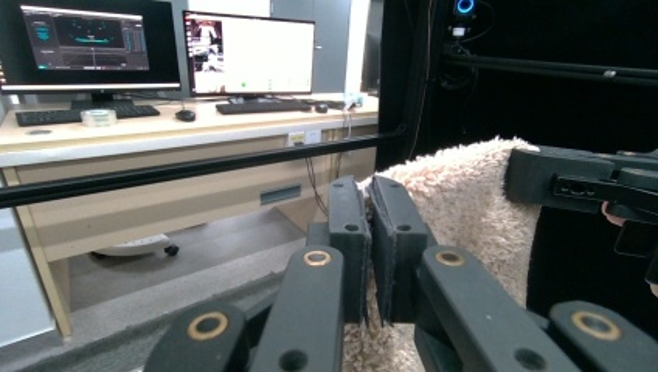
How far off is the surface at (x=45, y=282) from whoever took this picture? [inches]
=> 44.2
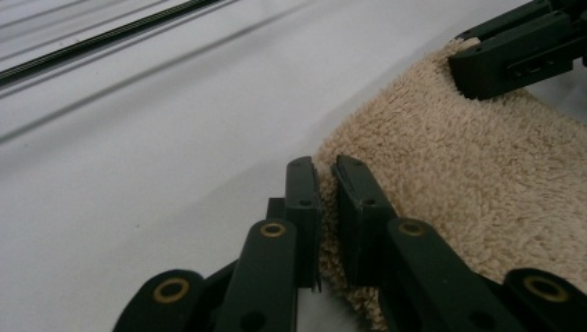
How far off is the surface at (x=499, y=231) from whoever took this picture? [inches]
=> 3.6
